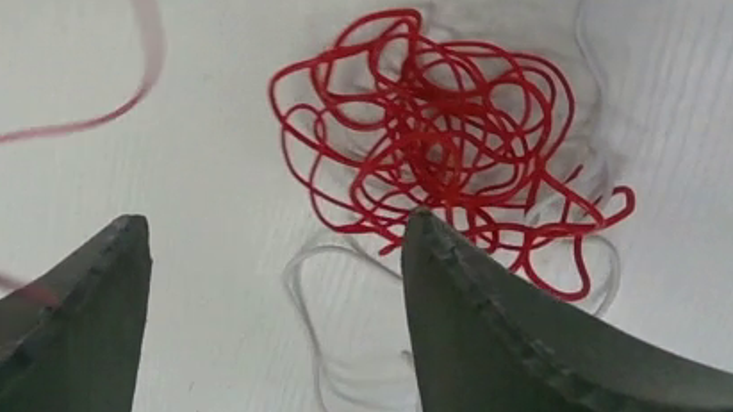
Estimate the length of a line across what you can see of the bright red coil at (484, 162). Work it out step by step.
True span ≈ 14.5 cm
Endpoints: (272, 84), (626, 215)
Span in pixels = √((626 - 272)² + (215 - 84)²) = 377 px
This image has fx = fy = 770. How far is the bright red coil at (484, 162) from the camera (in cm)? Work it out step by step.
Distance = focal length · true span / span in pixels = 770 · 14.5 / 377 = 29.6 cm
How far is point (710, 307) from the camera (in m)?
0.281
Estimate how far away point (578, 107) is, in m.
0.283
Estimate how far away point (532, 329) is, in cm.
8.9
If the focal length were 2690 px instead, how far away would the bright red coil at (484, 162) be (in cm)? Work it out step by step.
Distance = focal length · true span / span in pixels = 2690 · 14.5 / 377 = 103.5 cm
